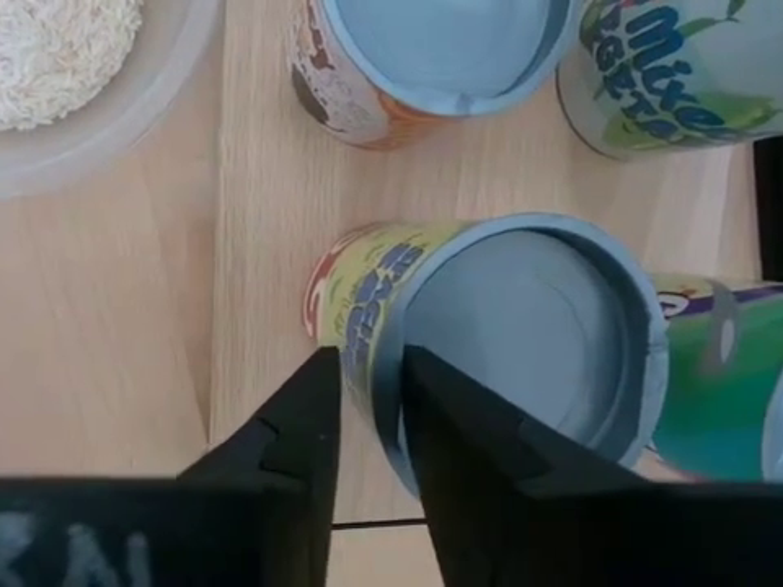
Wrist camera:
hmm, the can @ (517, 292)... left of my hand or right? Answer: Right
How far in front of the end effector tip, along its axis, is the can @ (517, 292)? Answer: Roughly 0.8 centimetres
